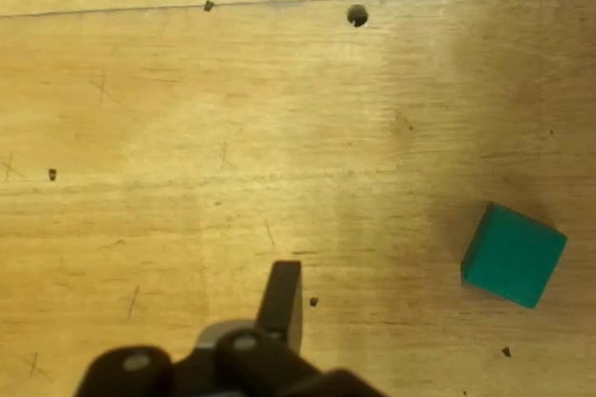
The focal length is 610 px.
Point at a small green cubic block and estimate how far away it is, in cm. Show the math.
Position in the image: (513, 254)
Edge pixels: (473, 238), (551, 273)
Span in pixels = sqrt((551 - 473)^2 + (273 - 238)^2) = 85 px
True span ≈ 3.5 cm
Distance = focal length * true span / span in pixels = 610 * 3.5 / 85 = 25.1 cm
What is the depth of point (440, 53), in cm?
26.9
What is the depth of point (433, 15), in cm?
26.8
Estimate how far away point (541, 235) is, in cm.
24.9
